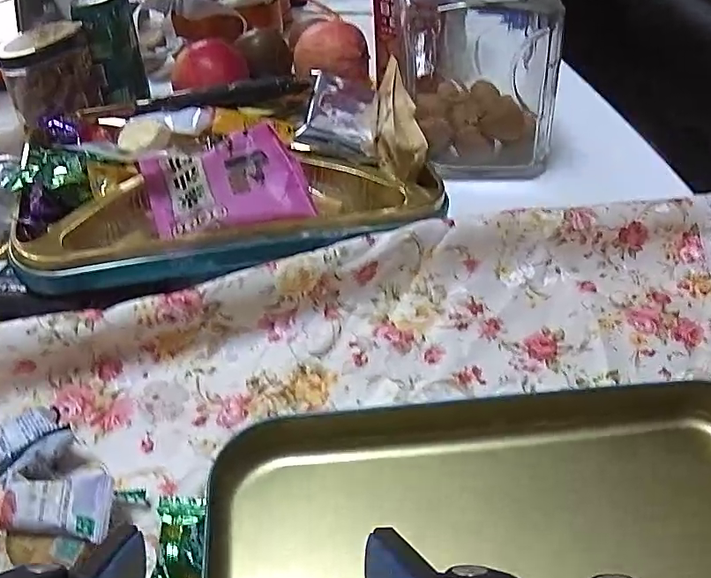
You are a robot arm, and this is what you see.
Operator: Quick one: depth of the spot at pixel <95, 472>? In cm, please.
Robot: roughly 33.3 centimeters
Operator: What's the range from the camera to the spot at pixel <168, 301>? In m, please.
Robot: roughly 0.368 meters
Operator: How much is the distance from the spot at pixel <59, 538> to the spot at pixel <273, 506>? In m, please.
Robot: roughly 0.109 meters
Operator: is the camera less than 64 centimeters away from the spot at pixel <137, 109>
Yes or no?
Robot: yes
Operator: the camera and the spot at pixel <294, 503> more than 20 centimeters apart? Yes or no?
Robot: yes
